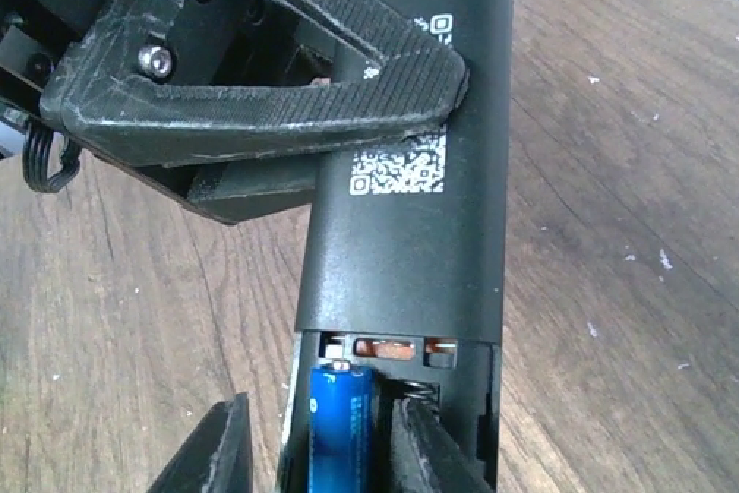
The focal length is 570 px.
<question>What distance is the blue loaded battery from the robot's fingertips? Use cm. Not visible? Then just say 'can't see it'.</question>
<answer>0.5</answer>
